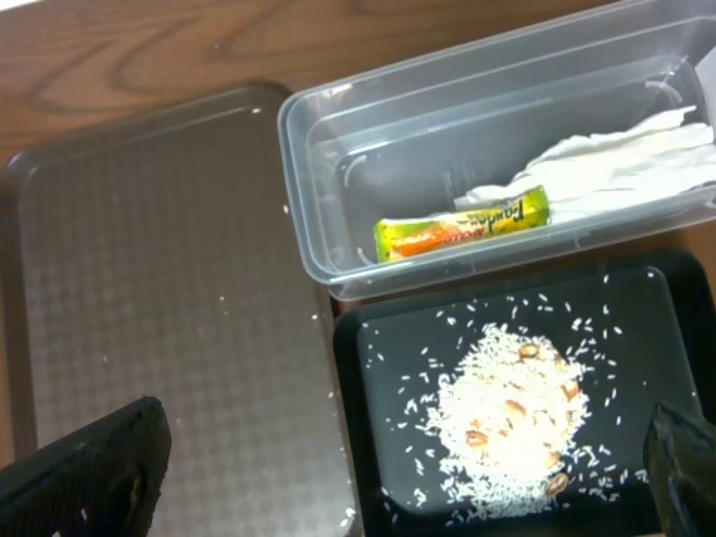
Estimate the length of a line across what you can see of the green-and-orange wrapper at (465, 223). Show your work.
Real size ≈ 13.3 cm
Endpoints: (376, 242), (548, 206)
Size in pixels = √((548 − 376)² + (242 − 206)²) = 176 px
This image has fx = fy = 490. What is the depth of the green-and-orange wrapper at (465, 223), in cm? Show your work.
Depth = focal length × real size ÷ size in pixels = 490 × 13.3 ÷ 176 = 37.0 cm
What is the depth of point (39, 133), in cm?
46.4
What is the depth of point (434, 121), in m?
0.400
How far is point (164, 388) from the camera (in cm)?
41.1
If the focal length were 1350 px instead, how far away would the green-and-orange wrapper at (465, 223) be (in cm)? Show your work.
Depth = focal length × real size ÷ size in pixels = 1350 × 13.3 ÷ 176 = 102.0 cm
